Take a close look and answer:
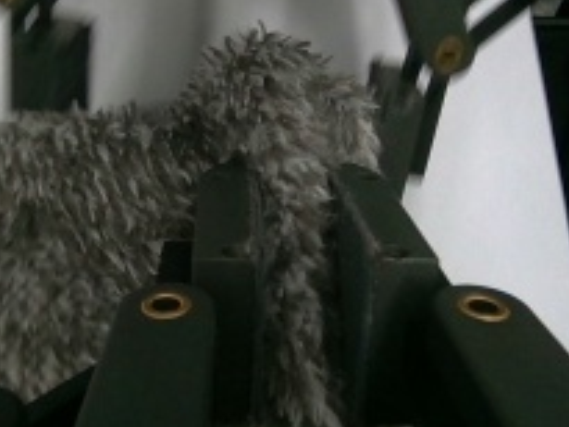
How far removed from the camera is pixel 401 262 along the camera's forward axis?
70 millimetres

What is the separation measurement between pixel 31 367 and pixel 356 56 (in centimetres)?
12.3

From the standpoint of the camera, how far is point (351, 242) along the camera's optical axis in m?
0.08

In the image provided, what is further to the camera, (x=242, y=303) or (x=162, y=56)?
(x=162, y=56)

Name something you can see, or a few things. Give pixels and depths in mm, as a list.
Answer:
- fur (18, 253): 89 mm

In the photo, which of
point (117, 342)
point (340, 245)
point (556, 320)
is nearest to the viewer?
point (117, 342)

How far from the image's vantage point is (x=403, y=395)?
7.6cm

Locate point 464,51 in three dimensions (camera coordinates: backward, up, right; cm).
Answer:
(-11.6, 3.1, 3.4)

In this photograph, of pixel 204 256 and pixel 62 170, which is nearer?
pixel 204 256

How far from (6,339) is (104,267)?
0.056 ft

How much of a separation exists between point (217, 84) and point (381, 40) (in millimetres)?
93

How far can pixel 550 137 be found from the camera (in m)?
0.17

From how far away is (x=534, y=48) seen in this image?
0.18 metres

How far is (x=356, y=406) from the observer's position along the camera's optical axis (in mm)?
77

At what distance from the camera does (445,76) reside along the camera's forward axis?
0.12 meters

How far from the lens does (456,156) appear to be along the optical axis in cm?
16.5

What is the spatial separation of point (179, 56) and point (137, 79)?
0.01 metres

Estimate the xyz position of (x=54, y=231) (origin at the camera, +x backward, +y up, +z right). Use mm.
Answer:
(-90, -3, -35)
